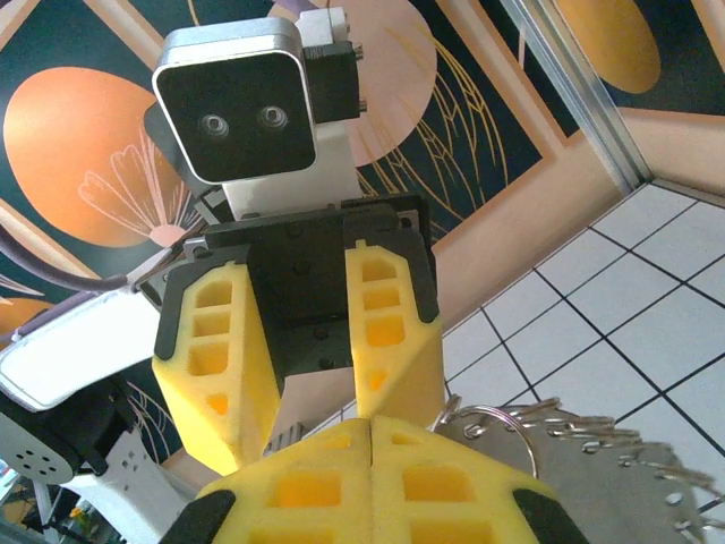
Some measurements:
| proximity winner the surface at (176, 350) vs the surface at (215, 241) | The surface at (176, 350). |
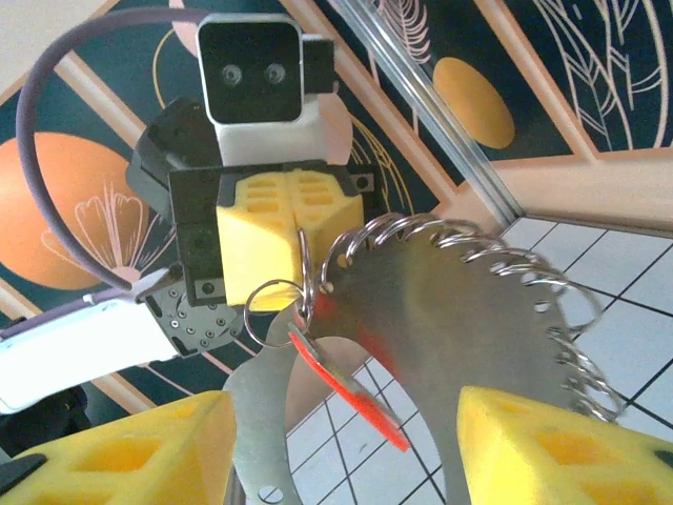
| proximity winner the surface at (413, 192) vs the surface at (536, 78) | The surface at (536, 78). |
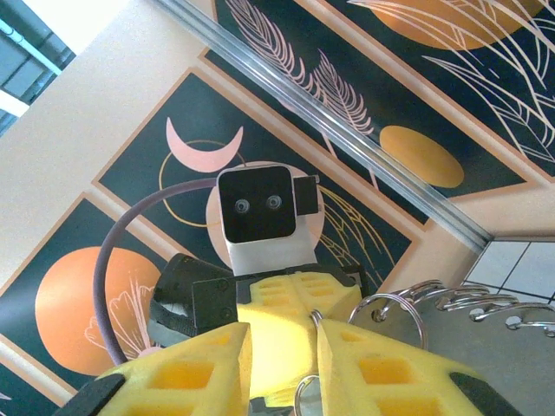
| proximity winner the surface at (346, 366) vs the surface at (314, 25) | The surface at (346, 366). |
